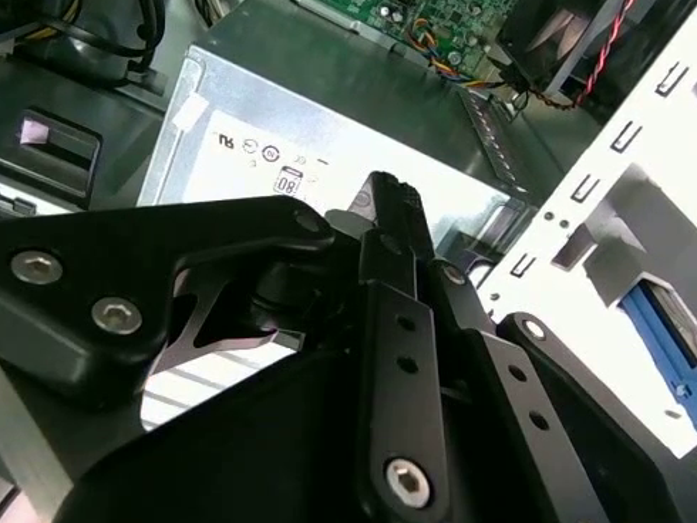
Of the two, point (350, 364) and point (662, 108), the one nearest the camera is point (350, 364).
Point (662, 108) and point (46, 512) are 19.7 cm apart.
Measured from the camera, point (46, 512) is 6.7 cm away.
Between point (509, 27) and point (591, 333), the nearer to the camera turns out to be point (509, 27).
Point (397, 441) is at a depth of 6.8 cm.
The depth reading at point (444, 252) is 23.1 cm.
